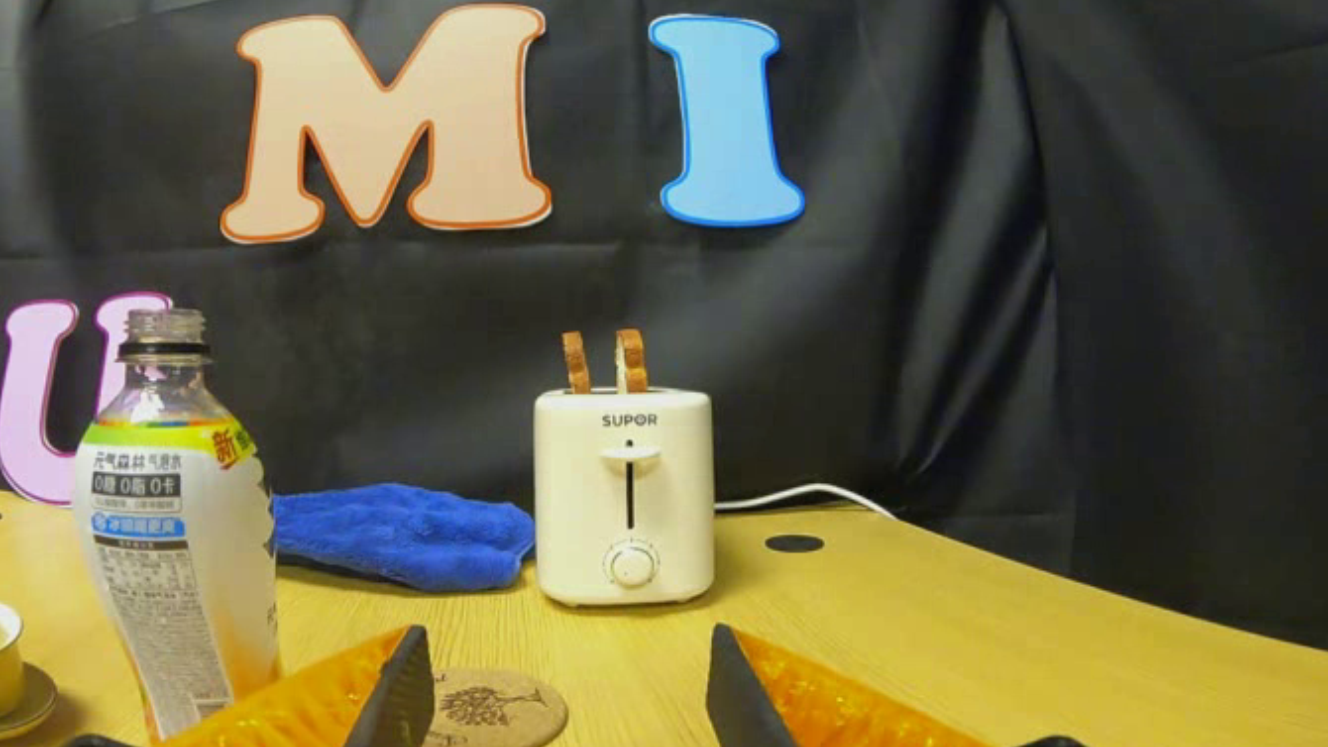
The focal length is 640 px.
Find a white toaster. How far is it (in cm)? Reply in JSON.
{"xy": [623, 442], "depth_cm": 50.0}
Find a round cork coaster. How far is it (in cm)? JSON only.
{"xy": [498, 710], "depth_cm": 31.8}
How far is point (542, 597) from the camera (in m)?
0.526
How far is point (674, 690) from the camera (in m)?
0.345
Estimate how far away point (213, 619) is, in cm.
18.4
